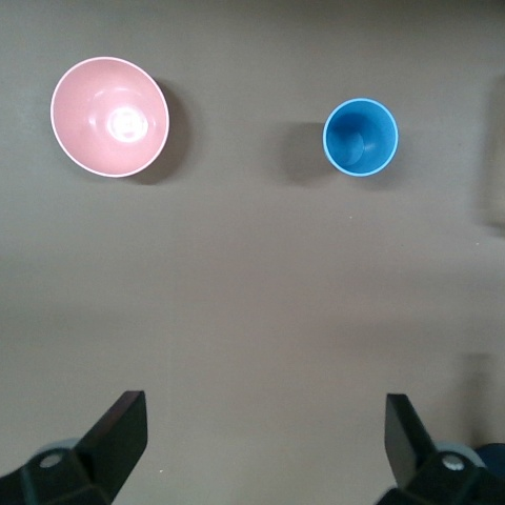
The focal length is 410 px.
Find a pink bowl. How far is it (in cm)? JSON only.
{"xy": [108, 105], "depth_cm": 51.4}
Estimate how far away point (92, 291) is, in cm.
56.2
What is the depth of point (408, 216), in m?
0.571
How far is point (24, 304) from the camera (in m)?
0.559
